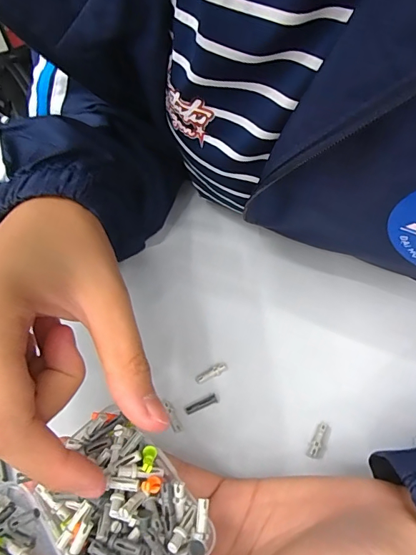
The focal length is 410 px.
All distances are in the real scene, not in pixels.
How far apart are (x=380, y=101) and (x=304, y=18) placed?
0.166 feet

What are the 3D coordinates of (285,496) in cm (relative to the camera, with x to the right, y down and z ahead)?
(3.4, 9.7, 18.0)

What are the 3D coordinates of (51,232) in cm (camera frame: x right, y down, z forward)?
(-6.7, -1.9, 17.3)

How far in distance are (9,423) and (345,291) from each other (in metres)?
0.221

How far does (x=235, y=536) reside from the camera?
173mm

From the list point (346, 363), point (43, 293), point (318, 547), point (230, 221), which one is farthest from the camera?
point (230, 221)

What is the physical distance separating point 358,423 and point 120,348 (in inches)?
5.53

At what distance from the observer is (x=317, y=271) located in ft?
0.969

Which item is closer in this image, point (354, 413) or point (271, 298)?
point (354, 413)

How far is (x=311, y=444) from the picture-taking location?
21.7 centimetres

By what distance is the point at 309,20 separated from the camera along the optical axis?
0.165 meters

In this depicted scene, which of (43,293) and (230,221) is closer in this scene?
(43,293)

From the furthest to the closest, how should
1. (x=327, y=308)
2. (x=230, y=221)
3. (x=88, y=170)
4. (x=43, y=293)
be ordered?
1. (x=230, y=221)
2. (x=327, y=308)
3. (x=88, y=170)
4. (x=43, y=293)

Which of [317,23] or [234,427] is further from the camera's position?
[234,427]

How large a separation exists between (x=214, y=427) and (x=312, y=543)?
94mm

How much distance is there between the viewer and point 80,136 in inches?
8.75

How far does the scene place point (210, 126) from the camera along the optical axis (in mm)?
229

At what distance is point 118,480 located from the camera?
0.164 metres

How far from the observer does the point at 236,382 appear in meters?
0.245

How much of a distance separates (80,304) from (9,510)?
0.091 m

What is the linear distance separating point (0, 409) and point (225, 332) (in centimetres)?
15.7

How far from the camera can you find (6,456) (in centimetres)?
13.2

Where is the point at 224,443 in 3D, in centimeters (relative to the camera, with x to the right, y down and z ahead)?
(0.9, 9.0, 22.2)
